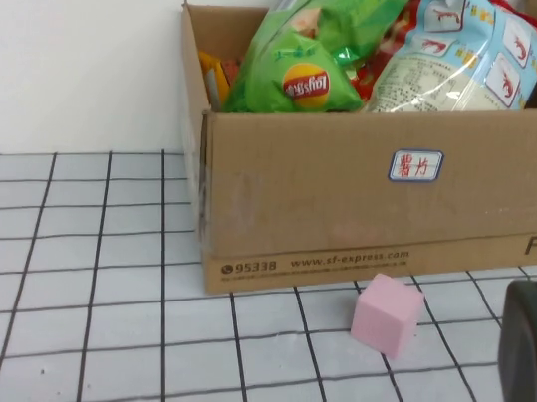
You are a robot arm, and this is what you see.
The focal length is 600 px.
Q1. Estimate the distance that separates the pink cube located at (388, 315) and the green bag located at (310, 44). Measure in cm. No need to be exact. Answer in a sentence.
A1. The green bag located at (310, 44) lies at a distance from the pink cube located at (388, 315) of about 19 centimetres.

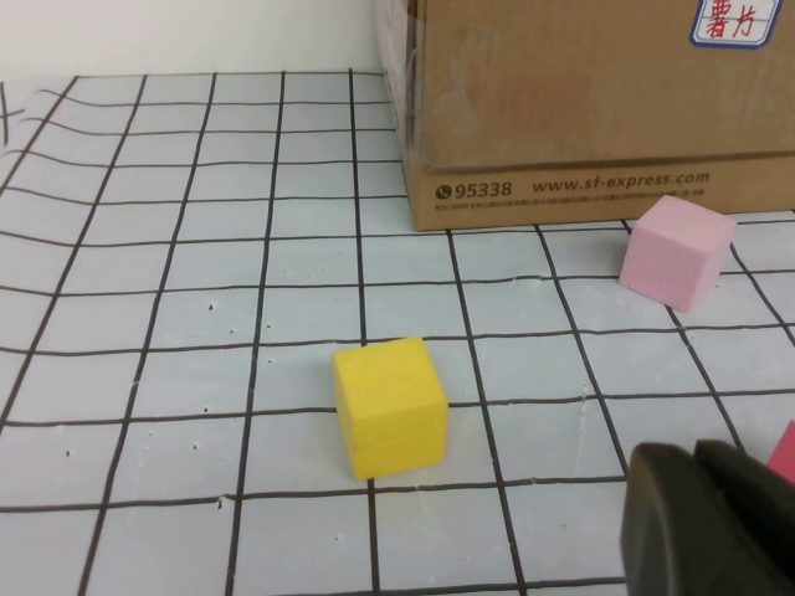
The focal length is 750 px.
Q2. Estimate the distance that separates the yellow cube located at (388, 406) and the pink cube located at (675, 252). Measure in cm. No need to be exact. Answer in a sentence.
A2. The pink cube located at (675, 252) lies at a distance from the yellow cube located at (388, 406) of about 16 centimetres.

